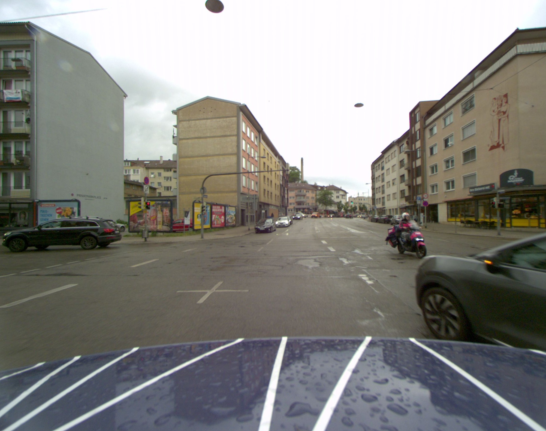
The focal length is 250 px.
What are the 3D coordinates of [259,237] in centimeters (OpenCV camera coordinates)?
(-103, 183, 2084)

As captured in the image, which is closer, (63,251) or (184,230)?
(63,251)

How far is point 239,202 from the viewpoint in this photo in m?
36.8

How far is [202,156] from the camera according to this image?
38.1 m

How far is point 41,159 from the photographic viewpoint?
75.3 feet

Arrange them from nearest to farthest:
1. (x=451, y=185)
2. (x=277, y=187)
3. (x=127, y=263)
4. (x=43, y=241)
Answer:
(x=127, y=263) < (x=43, y=241) < (x=451, y=185) < (x=277, y=187)

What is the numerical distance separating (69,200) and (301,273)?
1056 inches

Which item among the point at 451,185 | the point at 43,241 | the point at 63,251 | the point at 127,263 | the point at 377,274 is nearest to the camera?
the point at 377,274

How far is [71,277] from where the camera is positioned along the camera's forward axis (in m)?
7.95

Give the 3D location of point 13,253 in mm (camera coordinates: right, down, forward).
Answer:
(-12744, 1894, 12941)

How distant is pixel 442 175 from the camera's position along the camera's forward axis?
105 ft

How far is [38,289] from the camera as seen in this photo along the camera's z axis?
22.0 feet

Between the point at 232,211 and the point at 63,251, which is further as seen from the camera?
the point at 232,211

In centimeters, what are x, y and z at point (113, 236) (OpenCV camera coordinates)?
(-876, 116, 1420)

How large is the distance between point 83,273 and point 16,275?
1957mm

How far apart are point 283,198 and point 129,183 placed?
37.6 metres

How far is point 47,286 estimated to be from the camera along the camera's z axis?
6.93 meters

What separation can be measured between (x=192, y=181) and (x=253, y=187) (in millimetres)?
9872

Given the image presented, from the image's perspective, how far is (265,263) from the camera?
9.22m

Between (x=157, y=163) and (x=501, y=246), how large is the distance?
79.1 metres

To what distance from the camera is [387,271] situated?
370 inches

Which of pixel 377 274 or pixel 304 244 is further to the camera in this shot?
pixel 304 244

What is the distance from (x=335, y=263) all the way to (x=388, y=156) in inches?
2028
